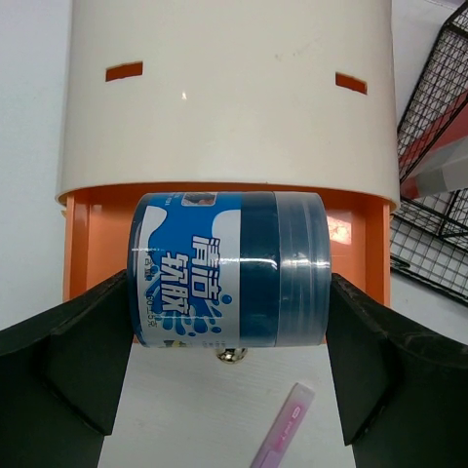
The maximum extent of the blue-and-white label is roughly 5.5 cm.
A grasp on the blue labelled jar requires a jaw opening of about 6.7 cm.
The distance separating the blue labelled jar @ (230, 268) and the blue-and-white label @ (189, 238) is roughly 1.7 cm.
